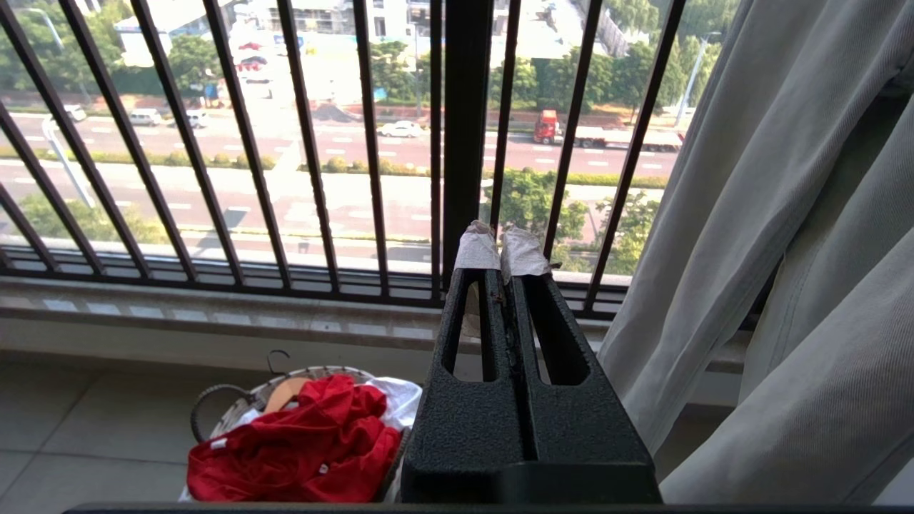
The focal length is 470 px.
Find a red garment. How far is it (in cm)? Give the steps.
Location: (331, 432)
Opposite edges: (220, 437), (399, 439)
Size in pixels = sqrt((399 - 220)**2 + (439 - 437)**2) = 179 px
True size ~ 27.1 cm
Distance = focal length * true size / size in pixels = 470 * 27.1 / 179 = 71.2 cm
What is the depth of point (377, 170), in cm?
103.2
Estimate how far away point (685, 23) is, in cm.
76.2
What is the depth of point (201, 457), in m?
0.694
